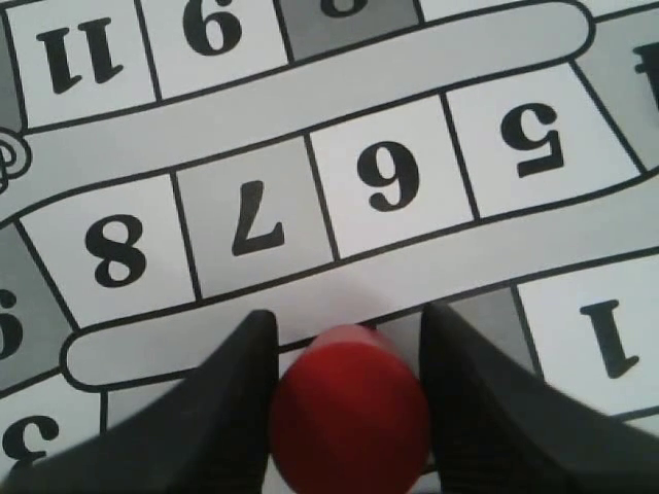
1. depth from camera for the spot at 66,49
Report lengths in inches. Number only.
7.1
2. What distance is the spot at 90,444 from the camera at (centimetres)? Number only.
6.5
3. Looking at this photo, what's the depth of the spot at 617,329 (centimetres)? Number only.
15.9
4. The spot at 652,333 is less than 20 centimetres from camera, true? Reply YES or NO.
YES
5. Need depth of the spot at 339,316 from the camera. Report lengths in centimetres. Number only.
16.4
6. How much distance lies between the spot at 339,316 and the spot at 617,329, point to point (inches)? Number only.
3.4
